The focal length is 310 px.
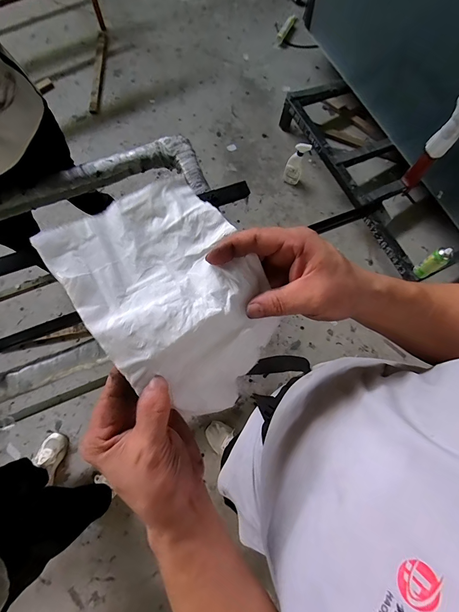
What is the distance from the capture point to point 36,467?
1218mm

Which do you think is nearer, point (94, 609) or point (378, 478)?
point (378, 478)

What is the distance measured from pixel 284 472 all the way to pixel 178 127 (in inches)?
78.24

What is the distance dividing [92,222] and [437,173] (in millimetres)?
1726

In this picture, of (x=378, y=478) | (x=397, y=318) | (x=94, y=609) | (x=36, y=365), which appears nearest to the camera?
(x=378, y=478)

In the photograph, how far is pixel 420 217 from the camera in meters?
1.62

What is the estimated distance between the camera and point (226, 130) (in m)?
1.85

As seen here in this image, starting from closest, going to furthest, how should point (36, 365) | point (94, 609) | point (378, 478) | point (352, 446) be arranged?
1. point (378, 478)
2. point (352, 446)
3. point (36, 365)
4. point (94, 609)

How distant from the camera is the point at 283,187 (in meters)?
1.73

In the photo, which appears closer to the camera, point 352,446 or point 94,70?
point 352,446

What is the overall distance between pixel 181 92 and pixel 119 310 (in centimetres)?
221.8

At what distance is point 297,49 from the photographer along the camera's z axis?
2006 millimetres

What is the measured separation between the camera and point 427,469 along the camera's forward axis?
0.21 m

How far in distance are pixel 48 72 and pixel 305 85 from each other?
1647mm

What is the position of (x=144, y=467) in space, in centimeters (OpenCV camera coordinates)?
(-6.2, 11.8, 22.5)

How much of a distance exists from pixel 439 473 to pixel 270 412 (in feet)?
0.86

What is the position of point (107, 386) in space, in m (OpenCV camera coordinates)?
(-0.096, 0.063, 0.242)

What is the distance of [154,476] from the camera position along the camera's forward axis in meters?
0.23

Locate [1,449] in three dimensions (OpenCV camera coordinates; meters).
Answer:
(-0.998, 0.626, 1.348)

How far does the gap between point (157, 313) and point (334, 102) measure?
6.713 feet

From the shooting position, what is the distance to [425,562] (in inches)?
6.97

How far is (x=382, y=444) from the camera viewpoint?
0.25 metres
